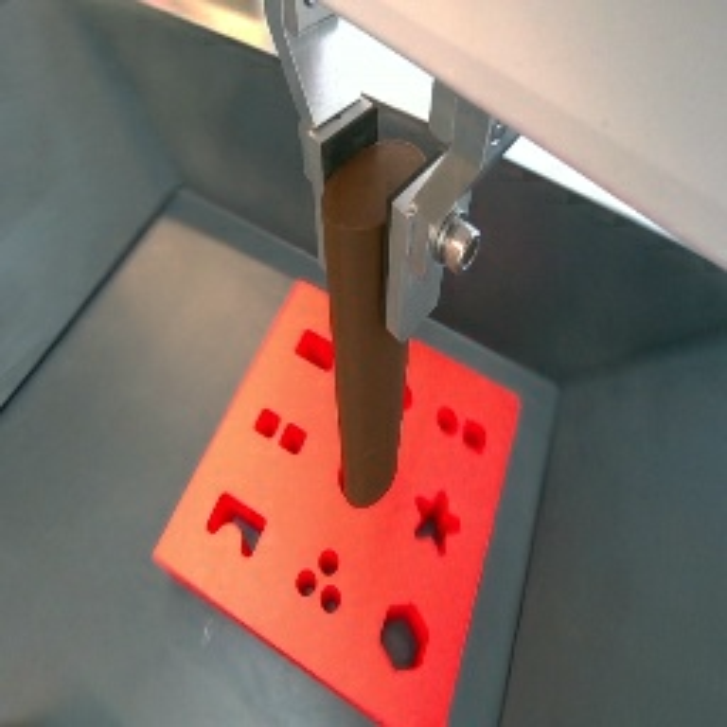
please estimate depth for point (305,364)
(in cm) The camera is 40.5 centimeters from point (305,364).
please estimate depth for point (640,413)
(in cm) 38.8 centimeters, roughly.
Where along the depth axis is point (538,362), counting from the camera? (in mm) The camera is 467 millimeters from point (538,362).
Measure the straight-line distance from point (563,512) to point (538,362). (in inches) About 4.9 inches apart.
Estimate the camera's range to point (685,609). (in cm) Maybe 29.4 centimeters.
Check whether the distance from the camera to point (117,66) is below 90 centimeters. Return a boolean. true
